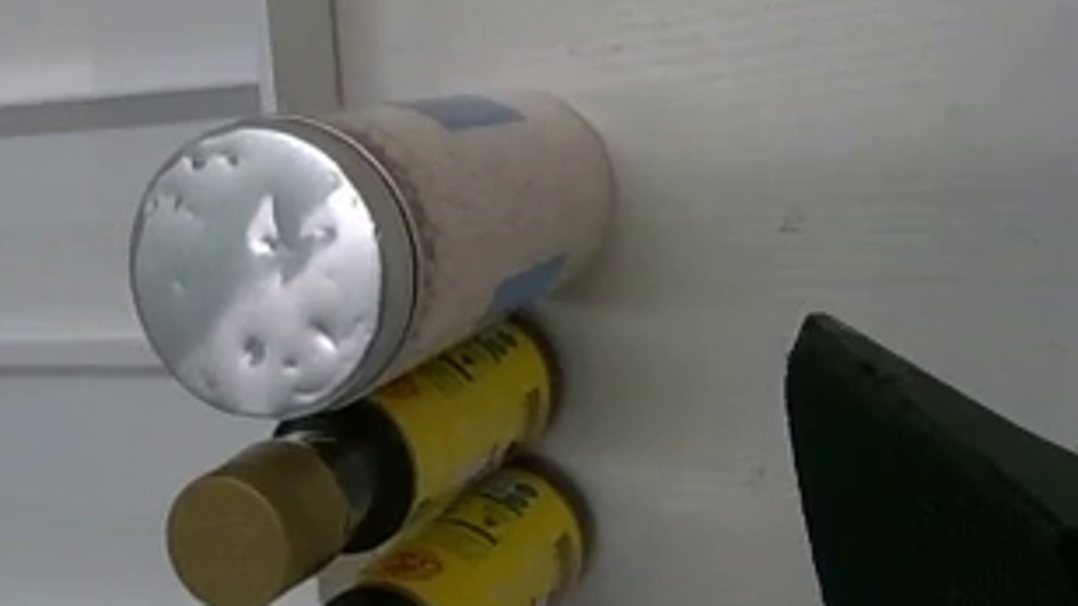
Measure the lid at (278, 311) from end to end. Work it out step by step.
Real size: about 5.4 cm
Opposite edges: (255, 125), (291, 413)
Size in pixels = sqrt((291 - 255)^2 + (413 - 125)^2) = 290 px
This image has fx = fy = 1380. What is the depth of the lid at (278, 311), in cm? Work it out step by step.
Depth = focal length * real size / size in pixels = 1380 * 5.4 / 290 = 25.7 cm
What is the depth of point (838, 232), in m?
0.36
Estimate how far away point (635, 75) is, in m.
0.38
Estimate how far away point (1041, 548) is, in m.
0.09
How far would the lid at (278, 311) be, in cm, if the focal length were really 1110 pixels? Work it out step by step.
Depth = focal length * real size / size in pixels = 1110 * 5.4 / 290 = 20.7 cm
